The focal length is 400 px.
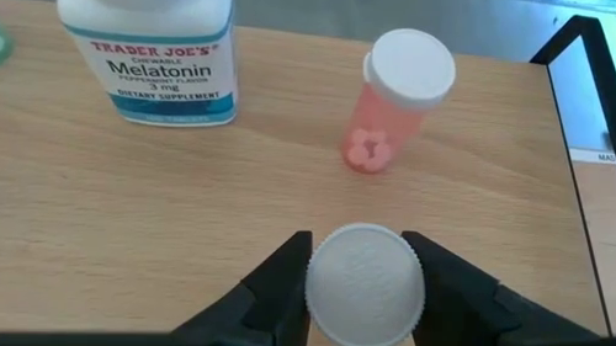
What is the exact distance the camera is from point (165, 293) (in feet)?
0.469

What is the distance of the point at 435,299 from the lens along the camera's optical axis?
8.2 cm

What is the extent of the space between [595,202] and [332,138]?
0.281 meters

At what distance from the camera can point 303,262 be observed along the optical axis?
0.082 m

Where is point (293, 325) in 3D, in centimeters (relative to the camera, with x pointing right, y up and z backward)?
(-0.2, -2.7, -7.0)

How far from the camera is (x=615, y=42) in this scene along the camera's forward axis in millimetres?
1645

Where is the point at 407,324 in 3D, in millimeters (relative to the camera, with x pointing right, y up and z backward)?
(22, -33, -87)

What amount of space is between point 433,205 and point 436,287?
9.5cm

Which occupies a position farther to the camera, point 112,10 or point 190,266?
point 190,266

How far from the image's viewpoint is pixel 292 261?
0.081m

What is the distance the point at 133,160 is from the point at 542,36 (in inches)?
73.30

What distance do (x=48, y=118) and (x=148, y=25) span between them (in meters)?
0.079

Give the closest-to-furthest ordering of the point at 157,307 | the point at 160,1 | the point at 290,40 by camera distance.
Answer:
the point at 160,1
the point at 157,307
the point at 290,40

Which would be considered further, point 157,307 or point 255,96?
point 255,96

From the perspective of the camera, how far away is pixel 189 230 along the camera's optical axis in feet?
0.504

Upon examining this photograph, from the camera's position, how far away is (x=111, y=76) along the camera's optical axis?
0.144 metres

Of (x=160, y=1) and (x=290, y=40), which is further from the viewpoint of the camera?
(x=290, y=40)

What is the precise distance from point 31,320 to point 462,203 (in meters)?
0.169

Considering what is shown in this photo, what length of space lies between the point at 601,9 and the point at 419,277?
2.212m

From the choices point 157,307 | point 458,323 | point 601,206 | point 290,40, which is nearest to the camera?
point 458,323

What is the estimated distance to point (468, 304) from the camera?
6.7cm

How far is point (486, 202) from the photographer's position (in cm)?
17.4

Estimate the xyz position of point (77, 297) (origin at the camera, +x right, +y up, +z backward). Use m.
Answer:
(-0.080, -0.043, -0.140)
